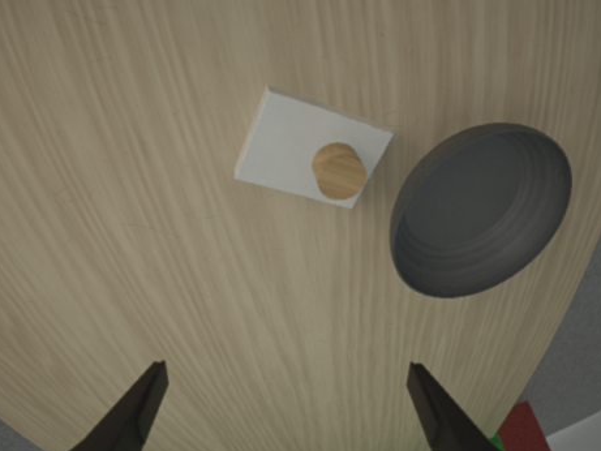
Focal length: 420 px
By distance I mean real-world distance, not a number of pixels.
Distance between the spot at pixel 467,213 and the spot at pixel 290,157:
14 centimeters
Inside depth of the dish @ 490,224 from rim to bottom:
3 centimeters
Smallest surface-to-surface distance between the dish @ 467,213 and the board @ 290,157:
2 centimeters
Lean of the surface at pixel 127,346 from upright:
90°
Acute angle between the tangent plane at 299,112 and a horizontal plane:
0°
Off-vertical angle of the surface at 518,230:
36°
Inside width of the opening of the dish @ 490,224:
13 centimeters
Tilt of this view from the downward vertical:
40°
